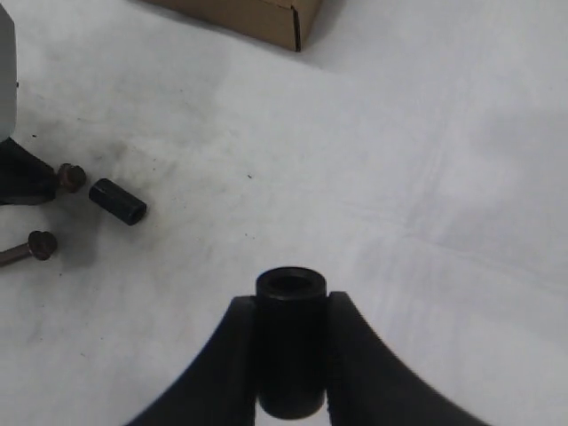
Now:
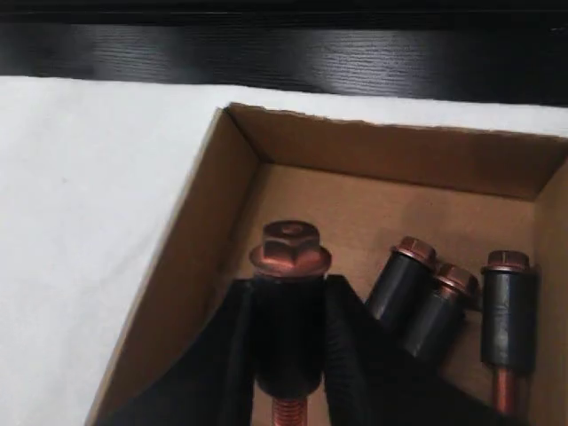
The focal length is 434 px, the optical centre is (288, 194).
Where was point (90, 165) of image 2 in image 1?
out of view
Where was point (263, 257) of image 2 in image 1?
moved
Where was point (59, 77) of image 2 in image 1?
out of view
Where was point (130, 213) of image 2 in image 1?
out of view
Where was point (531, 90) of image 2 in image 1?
out of view
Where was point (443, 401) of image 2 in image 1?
on the gripper
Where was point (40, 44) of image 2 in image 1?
out of view
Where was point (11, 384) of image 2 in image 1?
out of view
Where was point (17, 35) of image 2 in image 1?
out of view
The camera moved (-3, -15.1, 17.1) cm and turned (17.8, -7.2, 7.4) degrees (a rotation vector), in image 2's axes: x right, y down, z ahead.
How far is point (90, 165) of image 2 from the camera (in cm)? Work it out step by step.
Same point in image 1: out of view, so can't triangulate
Depth ≈ 28.0 cm
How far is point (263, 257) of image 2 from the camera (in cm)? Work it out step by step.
Same point in image 1: it moved, so can't triangulate
Depth ≈ 10.4 cm
